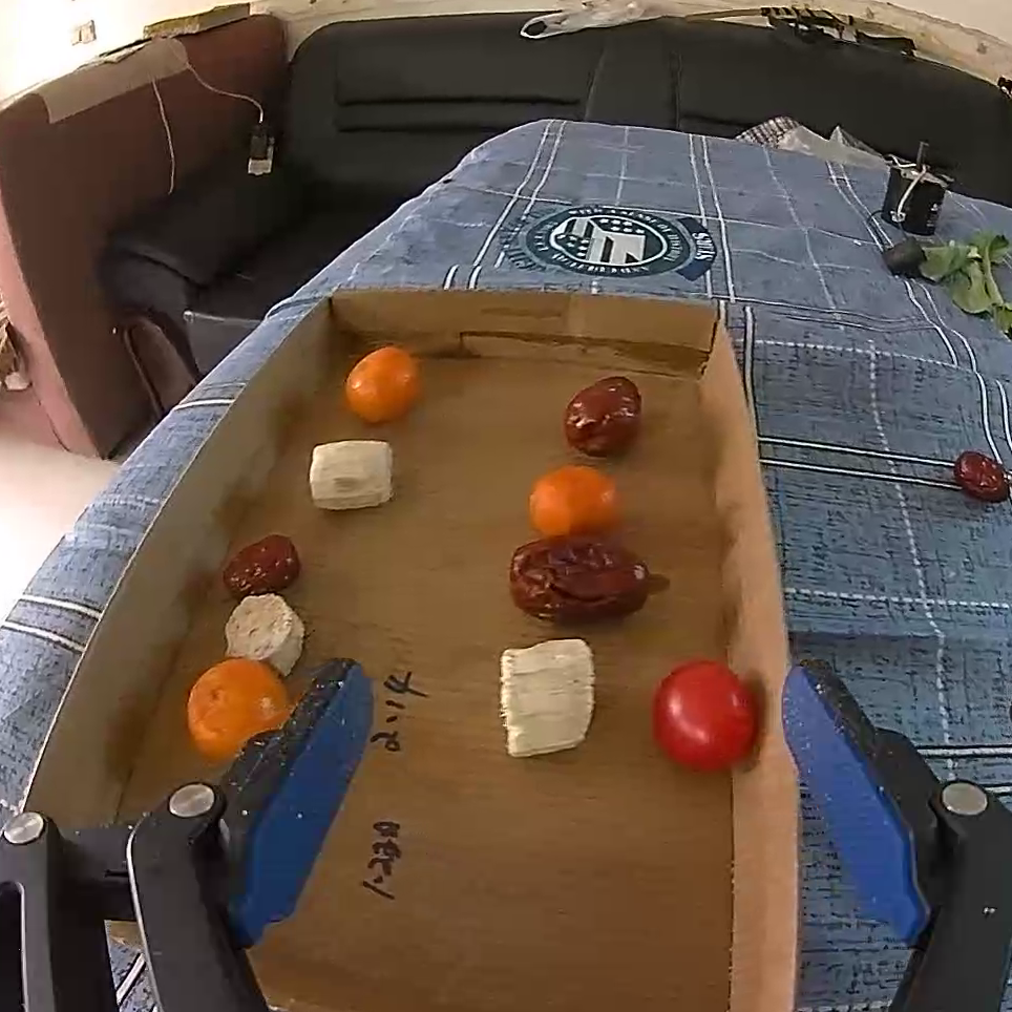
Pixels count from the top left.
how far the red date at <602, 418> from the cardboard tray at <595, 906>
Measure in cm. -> Roughly 18.0 cm
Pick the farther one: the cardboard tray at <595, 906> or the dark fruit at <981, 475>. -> The dark fruit
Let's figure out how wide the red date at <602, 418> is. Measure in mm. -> Roughly 31 mm
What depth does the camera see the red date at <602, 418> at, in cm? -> Roughly 25.9 cm
